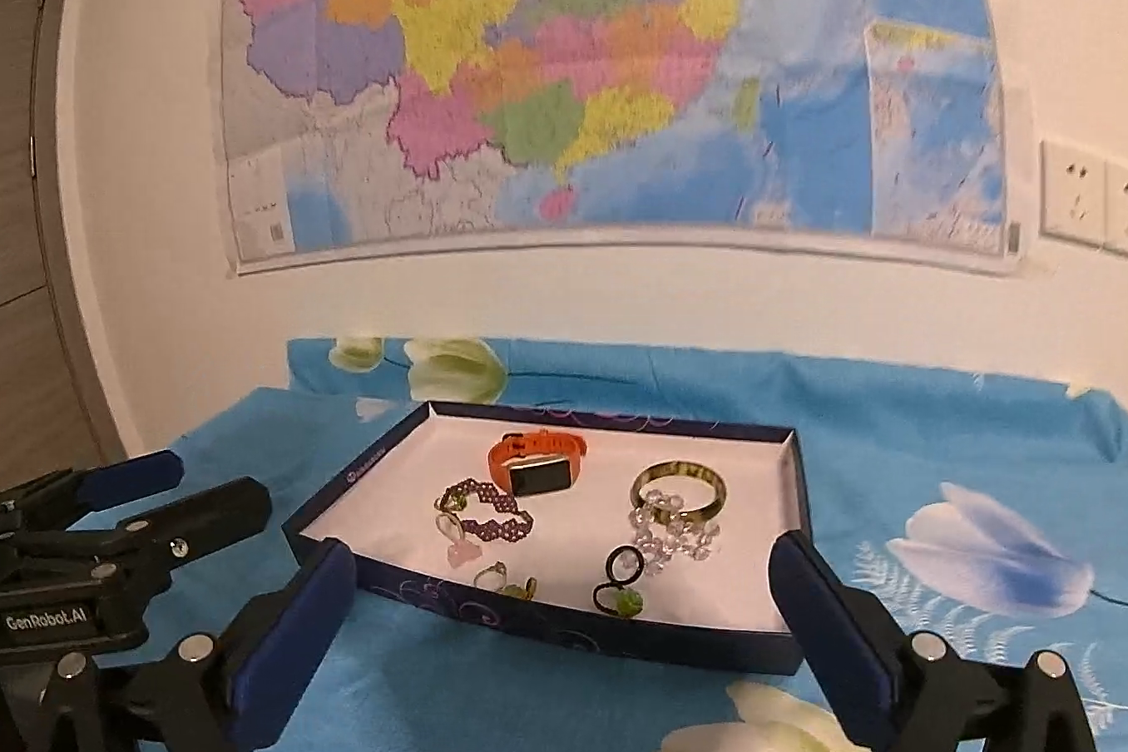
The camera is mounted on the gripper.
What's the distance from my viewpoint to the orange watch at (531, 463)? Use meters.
0.334
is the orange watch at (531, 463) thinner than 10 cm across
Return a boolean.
True
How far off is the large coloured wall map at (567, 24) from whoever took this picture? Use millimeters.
357
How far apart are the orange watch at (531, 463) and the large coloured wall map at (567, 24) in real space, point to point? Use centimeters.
36.9
